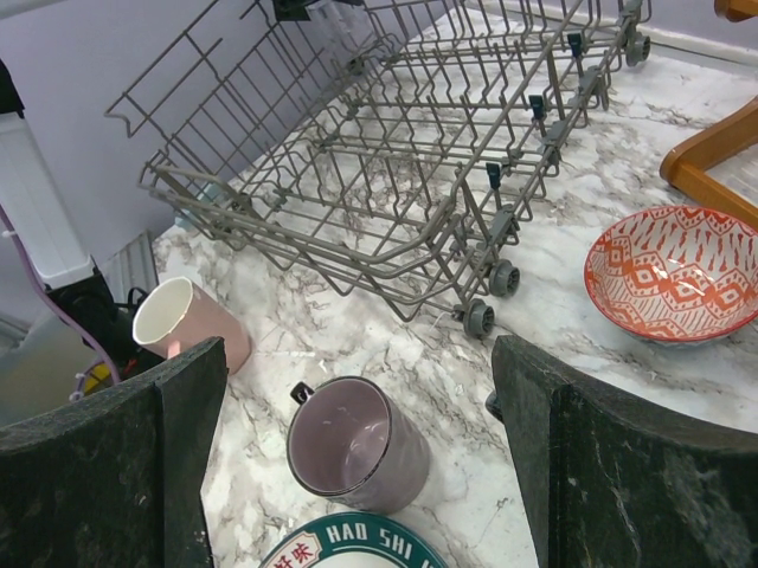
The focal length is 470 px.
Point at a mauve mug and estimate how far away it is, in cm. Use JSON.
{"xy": [357, 452], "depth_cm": 41.1}
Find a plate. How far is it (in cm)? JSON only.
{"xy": [344, 539], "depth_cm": 36.1}
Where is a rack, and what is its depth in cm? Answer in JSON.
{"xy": [411, 170], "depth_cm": 62.0}
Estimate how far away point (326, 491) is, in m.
0.342
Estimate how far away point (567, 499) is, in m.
0.093
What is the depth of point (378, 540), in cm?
34.8
